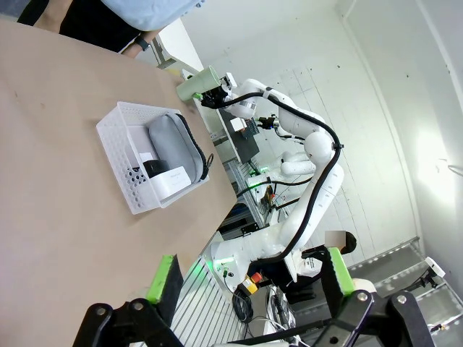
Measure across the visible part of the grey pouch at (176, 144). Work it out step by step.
Actual size ≈ 19.6 cm
Edges: (156, 118), (203, 179)
Apparent size = √((203 − 156)² + (179 − 118)²) = 77 px
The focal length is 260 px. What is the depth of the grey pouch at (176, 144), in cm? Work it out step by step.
Distance = focal length × actual size / apparent size = 260 × 19.6 / 77 = 66.2 cm
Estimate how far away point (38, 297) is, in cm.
23.3
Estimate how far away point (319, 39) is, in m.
3.03
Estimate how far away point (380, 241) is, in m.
3.27
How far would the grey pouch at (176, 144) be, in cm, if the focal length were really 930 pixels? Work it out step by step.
Distance = focal length × actual size / apparent size = 930 × 19.6 / 77 = 236.7 cm
